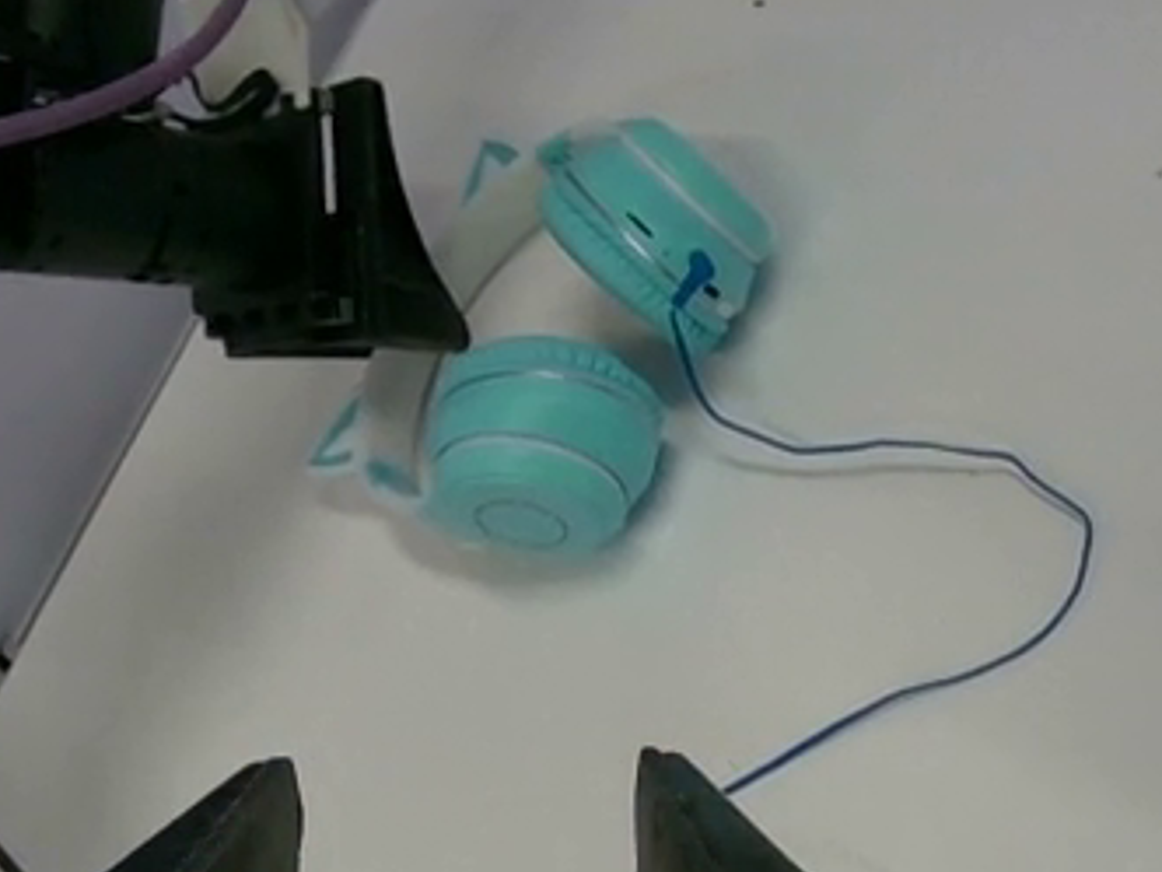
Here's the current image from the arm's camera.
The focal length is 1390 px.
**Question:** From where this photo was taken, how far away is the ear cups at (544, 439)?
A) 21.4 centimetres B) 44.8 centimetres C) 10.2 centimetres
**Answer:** B

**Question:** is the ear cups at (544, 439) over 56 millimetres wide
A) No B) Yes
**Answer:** B

